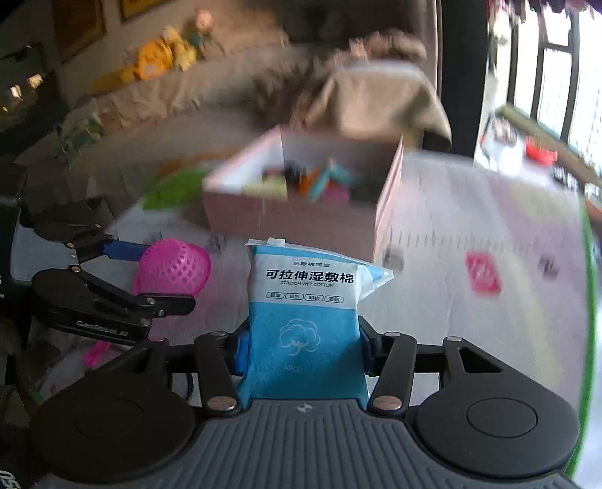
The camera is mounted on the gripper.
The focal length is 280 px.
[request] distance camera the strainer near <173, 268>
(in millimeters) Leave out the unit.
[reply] 222
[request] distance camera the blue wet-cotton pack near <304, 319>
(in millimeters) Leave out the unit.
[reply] 109
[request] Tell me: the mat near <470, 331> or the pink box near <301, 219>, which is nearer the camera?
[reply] mat
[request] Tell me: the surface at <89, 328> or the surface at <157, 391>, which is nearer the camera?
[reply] surface at <157, 391>
